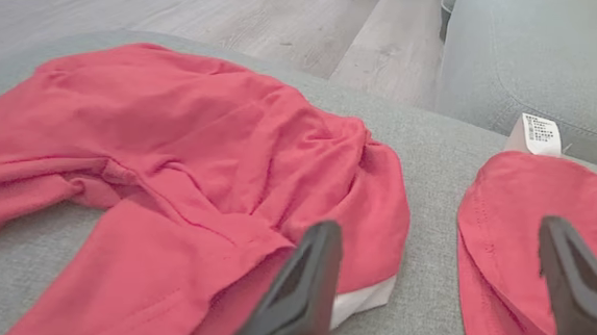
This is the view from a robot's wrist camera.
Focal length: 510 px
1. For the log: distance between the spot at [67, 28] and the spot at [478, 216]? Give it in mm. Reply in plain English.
They're about 1186 millimetres apart.
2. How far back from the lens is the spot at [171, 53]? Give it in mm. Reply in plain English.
The spot at [171, 53] sits about 336 millimetres away.
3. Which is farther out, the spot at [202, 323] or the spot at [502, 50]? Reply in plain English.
The farther one is the spot at [502, 50].
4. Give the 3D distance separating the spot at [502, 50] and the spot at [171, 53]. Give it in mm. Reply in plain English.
Around 568 millimetres, point to point.
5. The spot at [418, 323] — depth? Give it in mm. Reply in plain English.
About 224 millimetres.
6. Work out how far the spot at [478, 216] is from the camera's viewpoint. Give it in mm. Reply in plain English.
Roughly 282 millimetres.
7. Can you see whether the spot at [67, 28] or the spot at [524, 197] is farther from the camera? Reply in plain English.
The more distant is the spot at [67, 28].
